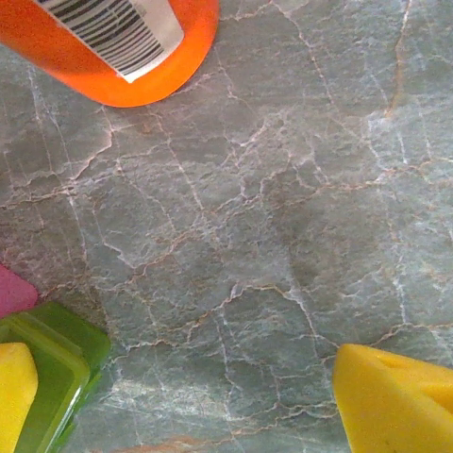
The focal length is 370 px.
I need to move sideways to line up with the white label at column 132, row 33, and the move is 0.9 cm to the left.
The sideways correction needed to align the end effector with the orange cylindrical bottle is 1.1 cm to the left.
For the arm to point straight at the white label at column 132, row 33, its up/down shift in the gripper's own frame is 7.4 cm up.
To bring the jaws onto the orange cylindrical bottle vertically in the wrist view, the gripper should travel 7.1 cm up.
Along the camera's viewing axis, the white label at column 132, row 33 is 6.8 cm out.
